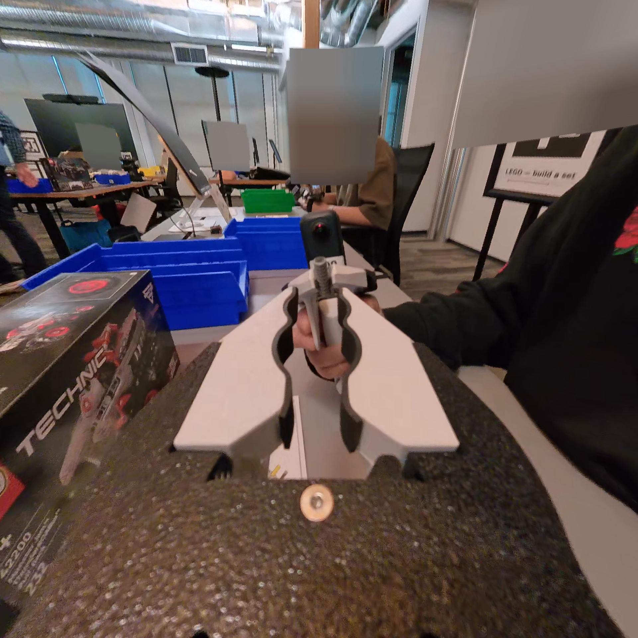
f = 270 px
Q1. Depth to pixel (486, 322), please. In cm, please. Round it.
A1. 38 cm

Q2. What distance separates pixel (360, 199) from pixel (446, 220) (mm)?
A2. 3217 mm

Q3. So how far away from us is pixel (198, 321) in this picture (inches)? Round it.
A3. 18 in

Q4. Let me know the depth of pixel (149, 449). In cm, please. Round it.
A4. 6 cm

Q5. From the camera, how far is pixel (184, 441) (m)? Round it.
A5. 0.06 m

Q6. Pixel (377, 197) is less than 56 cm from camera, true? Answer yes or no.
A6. No

